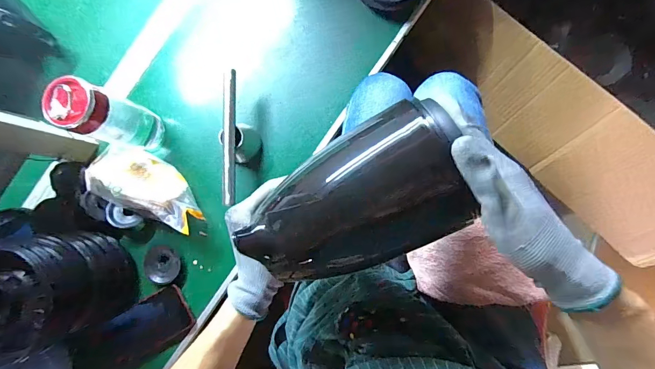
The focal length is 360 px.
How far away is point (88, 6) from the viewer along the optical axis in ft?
2.269

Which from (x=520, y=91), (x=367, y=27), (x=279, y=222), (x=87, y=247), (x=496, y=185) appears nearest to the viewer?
(x=496, y=185)

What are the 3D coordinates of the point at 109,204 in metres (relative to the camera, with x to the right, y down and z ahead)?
(-0.353, 0.033, 0.586)

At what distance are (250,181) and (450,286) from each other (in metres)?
0.324

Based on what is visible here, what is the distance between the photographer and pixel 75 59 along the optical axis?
66.3cm

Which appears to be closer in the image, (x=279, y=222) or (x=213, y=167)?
(x=279, y=222)

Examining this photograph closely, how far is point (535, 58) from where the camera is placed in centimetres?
62.0

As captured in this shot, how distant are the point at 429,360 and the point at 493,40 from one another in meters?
0.549

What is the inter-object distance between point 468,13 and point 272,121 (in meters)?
0.399

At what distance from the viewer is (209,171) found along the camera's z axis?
0.608 metres

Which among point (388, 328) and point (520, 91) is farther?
point (520, 91)

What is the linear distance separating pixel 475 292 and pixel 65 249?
0.542 m

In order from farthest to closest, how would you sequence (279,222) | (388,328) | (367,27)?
(367,27)
(388,328)
(279,222)

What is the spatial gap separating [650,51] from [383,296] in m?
0.796

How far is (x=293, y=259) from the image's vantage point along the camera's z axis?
1.134 ft

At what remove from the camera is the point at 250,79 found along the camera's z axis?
616 mm

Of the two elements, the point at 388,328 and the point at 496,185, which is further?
the point at 388,328

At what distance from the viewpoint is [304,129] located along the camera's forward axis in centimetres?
59.2

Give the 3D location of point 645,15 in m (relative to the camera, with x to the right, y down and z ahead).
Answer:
(0.641, -0.341, 0.729)

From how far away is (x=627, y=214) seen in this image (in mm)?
657

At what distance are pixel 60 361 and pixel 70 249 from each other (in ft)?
0.667

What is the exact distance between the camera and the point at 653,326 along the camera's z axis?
25.9cm

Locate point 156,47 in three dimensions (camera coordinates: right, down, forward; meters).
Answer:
(-0.296, -0.236, 0.624)
